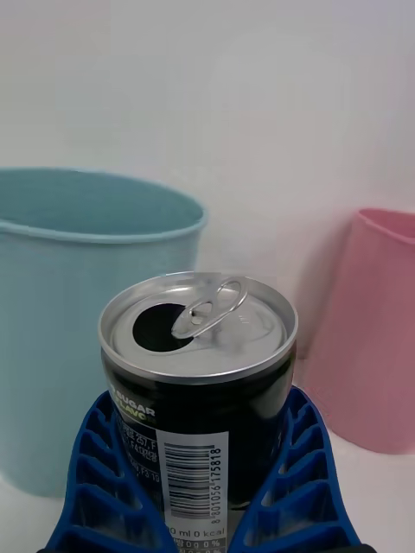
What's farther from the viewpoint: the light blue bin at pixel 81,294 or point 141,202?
point 141,202

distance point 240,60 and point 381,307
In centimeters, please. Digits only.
25.0

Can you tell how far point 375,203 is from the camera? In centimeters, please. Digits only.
37.8

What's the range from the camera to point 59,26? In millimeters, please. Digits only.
264

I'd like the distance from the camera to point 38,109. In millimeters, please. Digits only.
286

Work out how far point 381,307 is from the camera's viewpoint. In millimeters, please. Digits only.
303

